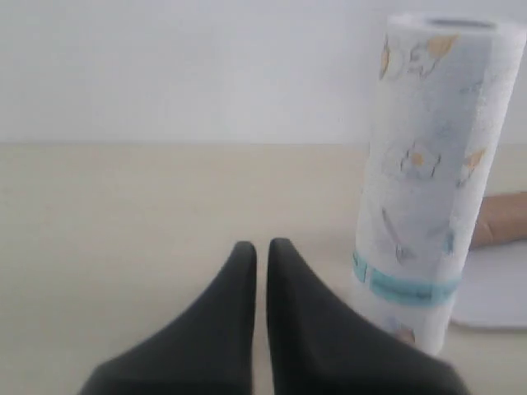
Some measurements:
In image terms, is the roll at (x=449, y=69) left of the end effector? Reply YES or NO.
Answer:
NO
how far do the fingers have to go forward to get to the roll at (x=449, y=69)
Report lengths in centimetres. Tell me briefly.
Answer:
Along the tool axis, the roll at (x=449, y=69) sits beyond the tool tip by 13.4 cm.
